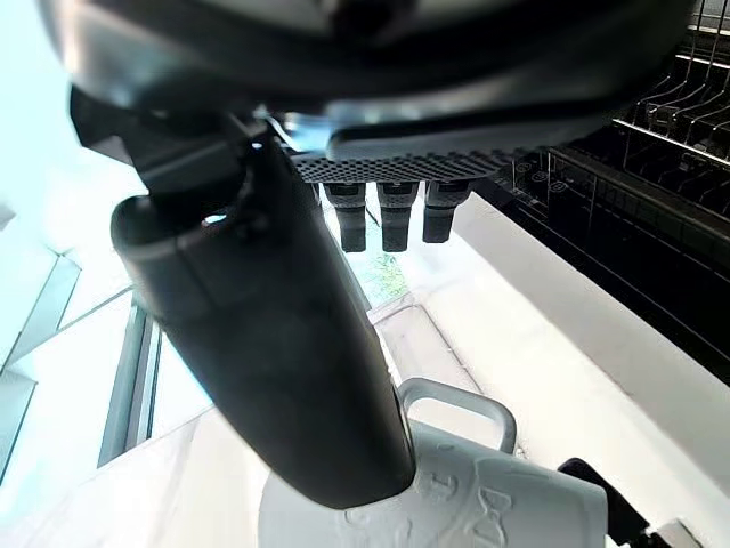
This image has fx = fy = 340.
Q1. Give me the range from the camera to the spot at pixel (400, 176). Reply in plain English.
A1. The spot at pixel (400, 176) has a depth from the camera of 90 mm.

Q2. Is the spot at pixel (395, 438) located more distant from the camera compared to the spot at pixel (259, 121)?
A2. Yes.

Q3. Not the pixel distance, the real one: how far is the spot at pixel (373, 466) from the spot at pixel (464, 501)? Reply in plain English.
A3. The distance from the spot at pixel (373, 466) to the spot at pixel (464, 501) is 62 mm.

